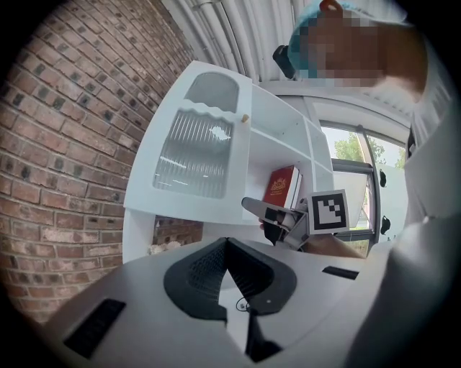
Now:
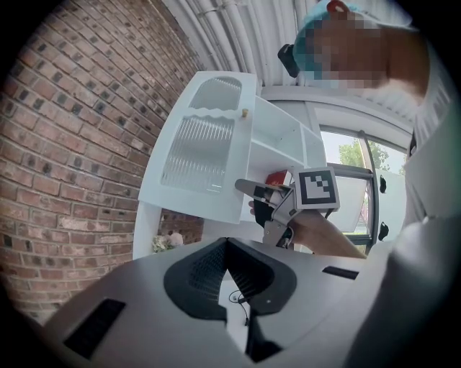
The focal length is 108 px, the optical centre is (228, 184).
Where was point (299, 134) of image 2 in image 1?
[303, 127]
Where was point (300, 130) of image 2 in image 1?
[304, 123]
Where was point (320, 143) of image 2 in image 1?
[323, 137]
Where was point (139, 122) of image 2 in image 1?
[128, 116]
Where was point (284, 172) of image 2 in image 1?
[291, 168]
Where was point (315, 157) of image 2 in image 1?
[320, 152]
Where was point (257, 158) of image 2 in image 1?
[261, 153]
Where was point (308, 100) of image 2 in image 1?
[306, 95]
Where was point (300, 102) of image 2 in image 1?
[298, 97]
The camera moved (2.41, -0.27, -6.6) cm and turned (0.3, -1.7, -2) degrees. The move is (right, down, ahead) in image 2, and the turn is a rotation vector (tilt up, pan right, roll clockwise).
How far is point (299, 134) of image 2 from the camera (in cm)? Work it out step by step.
Same point in image 1: (303, 127)
Lens distortion: too large to triangulate
Depth: about 59.5 cm
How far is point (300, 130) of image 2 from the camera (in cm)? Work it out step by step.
Same point in image 1: (304, 123)
Lens distortion: too large to triangulate
Depth: about 58.7 cm
